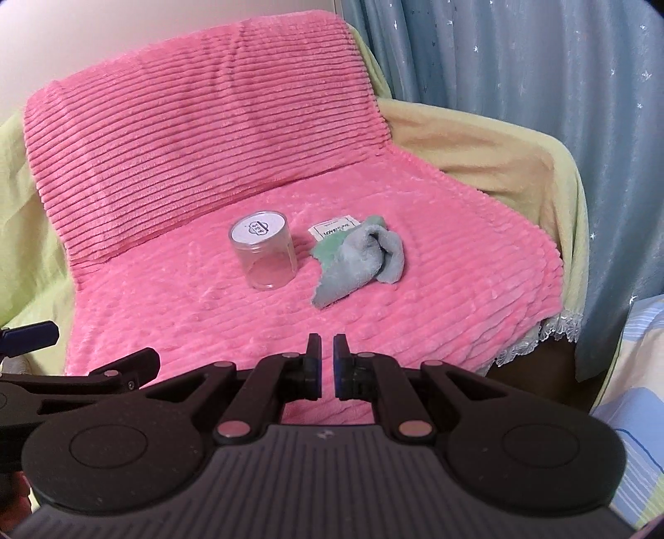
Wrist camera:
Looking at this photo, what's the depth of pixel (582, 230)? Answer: 40.4 centimetres.
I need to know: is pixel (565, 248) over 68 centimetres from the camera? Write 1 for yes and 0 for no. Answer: 0
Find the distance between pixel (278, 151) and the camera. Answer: The camera is 68.3 centimetres from pixel (278, 151).
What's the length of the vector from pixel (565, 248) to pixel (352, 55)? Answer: ~69.9 centimetres
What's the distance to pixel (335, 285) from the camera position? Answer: 40.1 centimetres, roughly.
